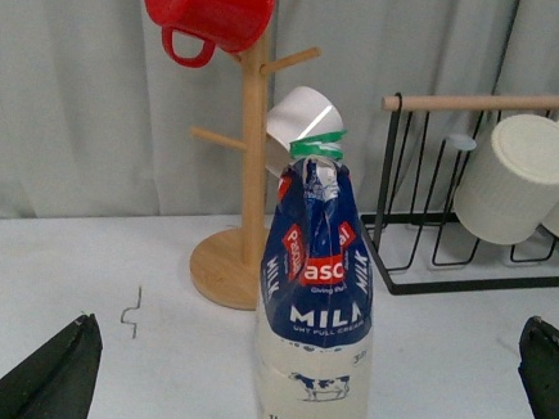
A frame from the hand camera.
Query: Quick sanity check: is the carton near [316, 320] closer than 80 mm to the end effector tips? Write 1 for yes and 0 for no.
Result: 0
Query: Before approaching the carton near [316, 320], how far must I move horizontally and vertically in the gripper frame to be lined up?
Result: right by 25 mm and down by 120 mm
